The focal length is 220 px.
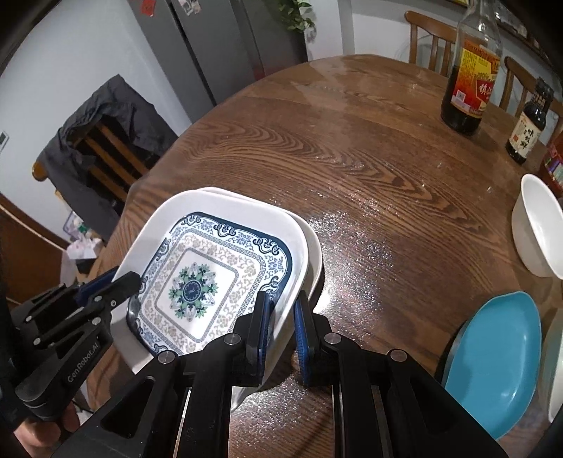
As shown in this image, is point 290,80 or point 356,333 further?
point 290,80

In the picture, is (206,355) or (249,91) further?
(249,91)

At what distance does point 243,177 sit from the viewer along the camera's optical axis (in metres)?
0.215

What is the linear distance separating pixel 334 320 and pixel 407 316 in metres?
0.056

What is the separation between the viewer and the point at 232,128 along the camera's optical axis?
0.262m

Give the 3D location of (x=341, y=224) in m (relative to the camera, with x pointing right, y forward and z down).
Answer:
(0.051, 0.172, -0.014)

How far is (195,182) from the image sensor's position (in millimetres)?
227

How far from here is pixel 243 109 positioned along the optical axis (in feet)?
0.922

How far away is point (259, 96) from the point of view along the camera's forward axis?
293mm

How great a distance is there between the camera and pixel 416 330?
0.126 metres

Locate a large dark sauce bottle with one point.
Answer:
[468,81]

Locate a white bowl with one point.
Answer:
(538, 226)

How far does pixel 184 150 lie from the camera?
26.4cm

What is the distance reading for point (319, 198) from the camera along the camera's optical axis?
18.7cm

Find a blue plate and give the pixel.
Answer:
[500,366]

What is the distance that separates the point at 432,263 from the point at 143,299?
9.62 inches

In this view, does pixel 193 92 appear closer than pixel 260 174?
No

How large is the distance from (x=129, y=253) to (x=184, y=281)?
0.202 feet

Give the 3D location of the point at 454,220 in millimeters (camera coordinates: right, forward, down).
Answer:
(162, 152, -19)

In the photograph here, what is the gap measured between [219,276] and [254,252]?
3.1 cm
